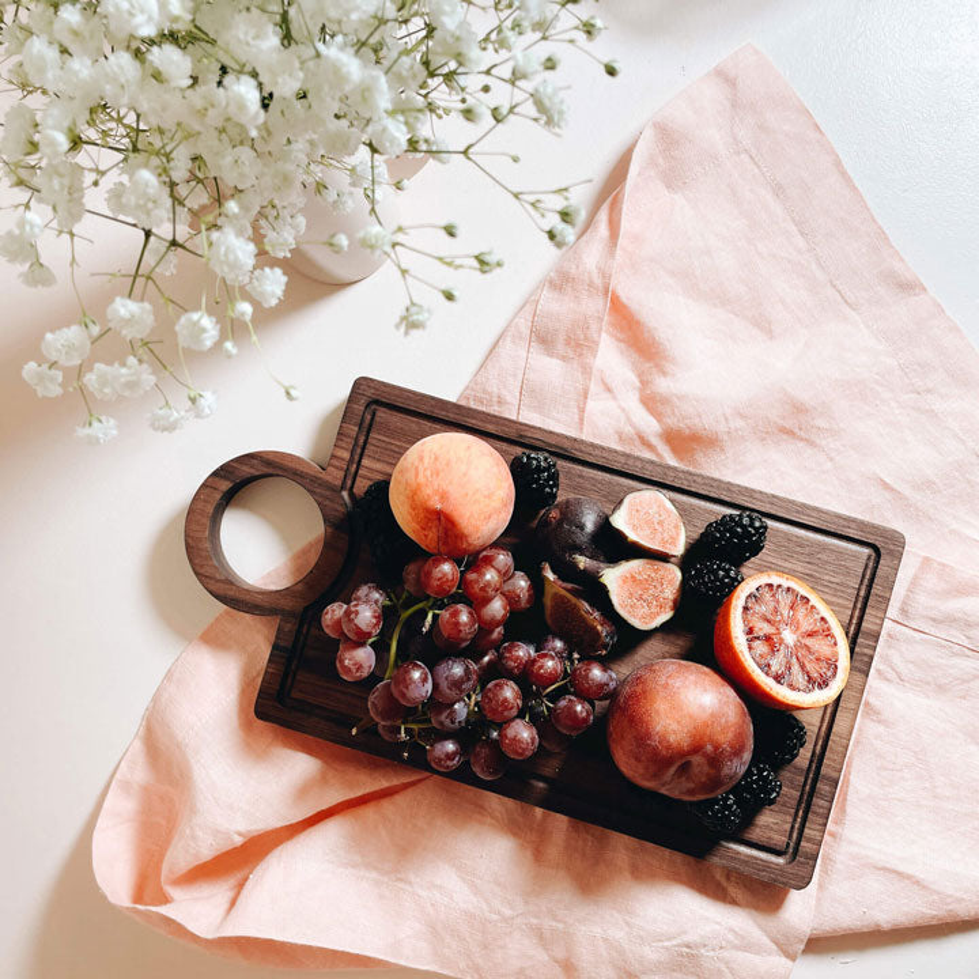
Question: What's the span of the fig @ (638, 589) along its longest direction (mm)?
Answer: 51 millimetres, roughly.

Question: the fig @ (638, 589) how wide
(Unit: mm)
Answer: 30 millimetres or so.

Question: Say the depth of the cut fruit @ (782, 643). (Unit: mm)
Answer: About 582 millimetres from the camera.

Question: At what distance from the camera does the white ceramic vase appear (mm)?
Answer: It's 580 millimetres away.

